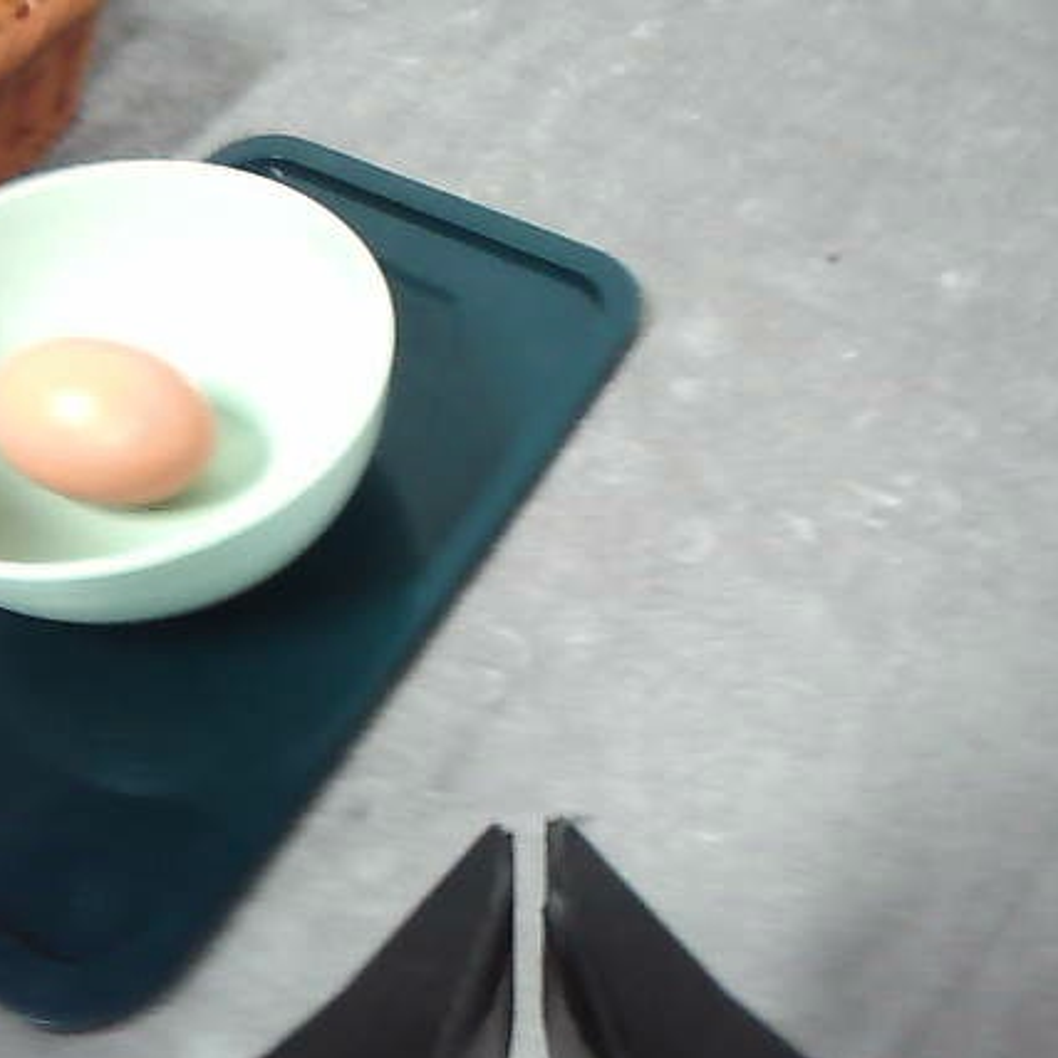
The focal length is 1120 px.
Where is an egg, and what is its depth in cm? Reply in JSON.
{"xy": [97, 419], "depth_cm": 27.2}
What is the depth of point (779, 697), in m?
0.286
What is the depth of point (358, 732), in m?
0.277
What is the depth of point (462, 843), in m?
0.264
